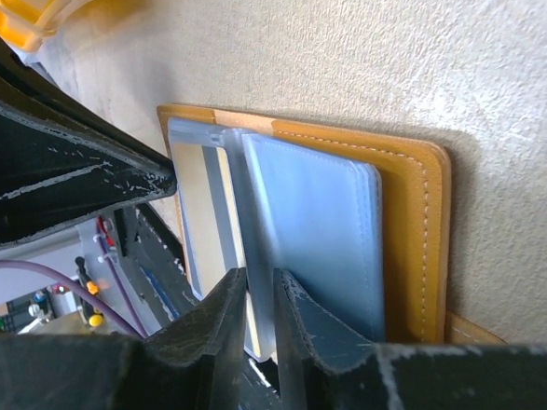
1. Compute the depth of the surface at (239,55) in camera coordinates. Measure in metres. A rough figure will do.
About 0.14 metres from the camera.
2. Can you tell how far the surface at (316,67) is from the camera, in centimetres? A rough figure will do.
11 centimetres from the camera.
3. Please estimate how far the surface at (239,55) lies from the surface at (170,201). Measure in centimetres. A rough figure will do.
Approximately 13 centimetres.
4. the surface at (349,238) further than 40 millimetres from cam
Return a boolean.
True
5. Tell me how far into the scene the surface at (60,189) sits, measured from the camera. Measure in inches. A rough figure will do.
Around 7 inches.
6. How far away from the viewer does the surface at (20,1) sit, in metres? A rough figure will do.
That's 0.21 metres.
